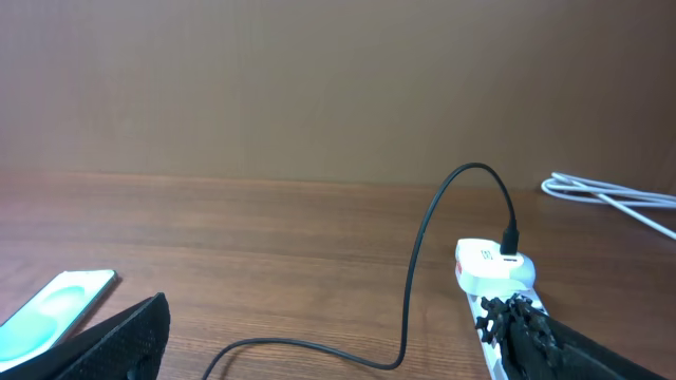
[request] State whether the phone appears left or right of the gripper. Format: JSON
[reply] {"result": "left"}
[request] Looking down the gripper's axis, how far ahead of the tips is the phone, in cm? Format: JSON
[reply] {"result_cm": 16.5}
